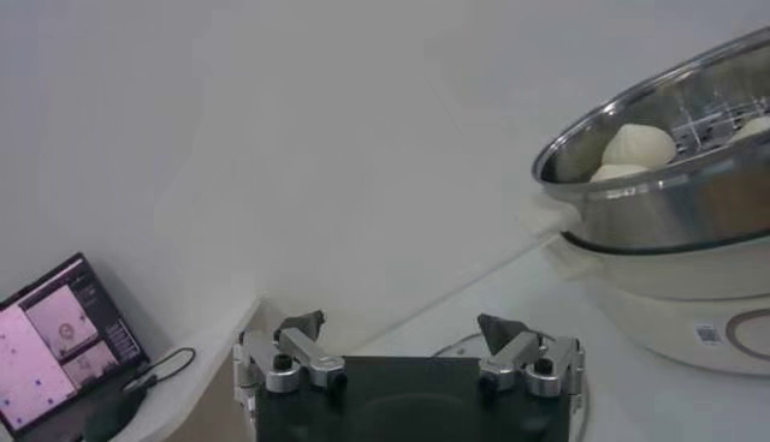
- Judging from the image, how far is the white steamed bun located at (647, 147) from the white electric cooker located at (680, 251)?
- ~18.1cm
